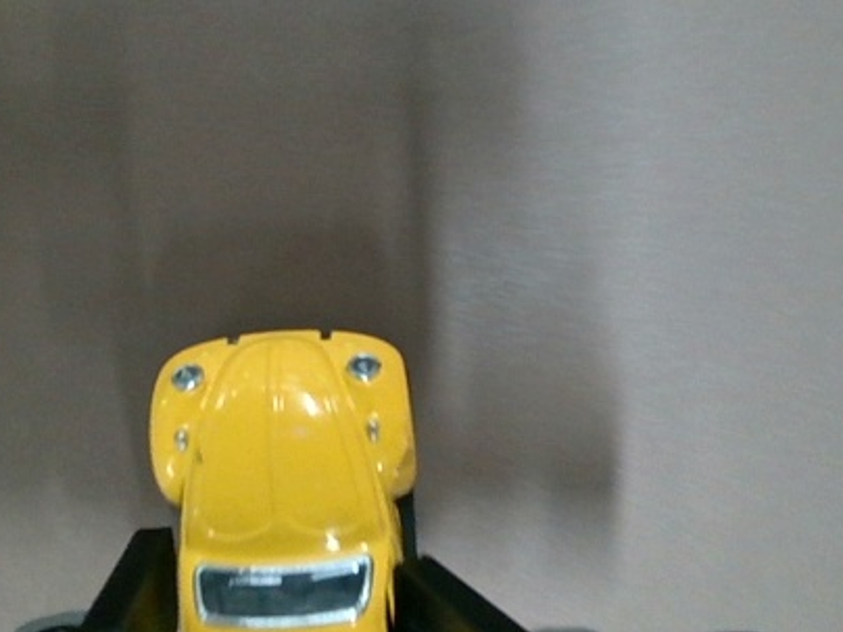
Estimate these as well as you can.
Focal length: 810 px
From the wrist camera view, how far is the yellow beetle car from the fingertips (centimeters)?
5.0
